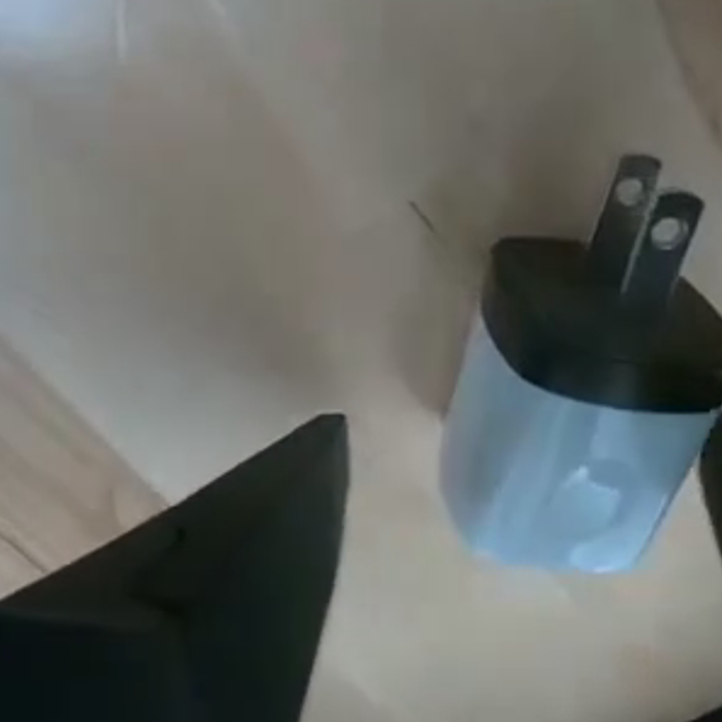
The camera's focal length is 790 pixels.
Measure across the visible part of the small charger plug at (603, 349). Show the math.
Real span ≈ 5.8 cm
Edge pixels: (546, 569), (654, 159)
Span in the image = √((654 - 546)² + (569 - 159)²) = 424 px
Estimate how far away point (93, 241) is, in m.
0.097
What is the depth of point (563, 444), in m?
0.094
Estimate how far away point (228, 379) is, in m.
0.111
